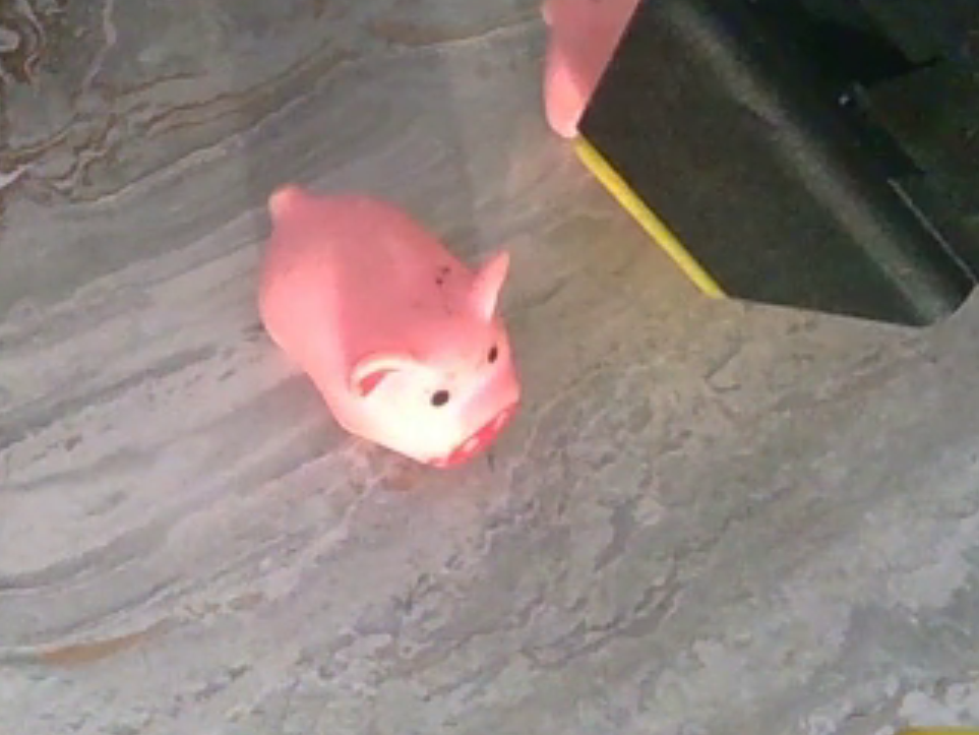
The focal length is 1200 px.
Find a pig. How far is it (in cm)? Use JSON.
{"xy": [385, 321], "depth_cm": 18.1}
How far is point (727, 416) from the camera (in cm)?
20.4
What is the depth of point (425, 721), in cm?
18.2
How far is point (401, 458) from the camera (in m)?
0.200
